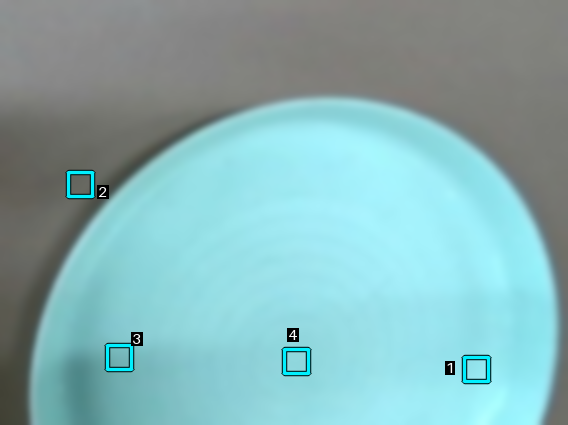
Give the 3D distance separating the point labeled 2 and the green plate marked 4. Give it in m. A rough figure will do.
0.10 m
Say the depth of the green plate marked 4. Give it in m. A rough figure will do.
0.29 m
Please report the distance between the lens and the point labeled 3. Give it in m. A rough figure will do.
0.27 m
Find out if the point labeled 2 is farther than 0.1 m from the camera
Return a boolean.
true
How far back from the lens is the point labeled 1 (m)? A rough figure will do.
0.32 m
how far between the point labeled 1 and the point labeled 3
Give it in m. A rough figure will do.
0.13 m
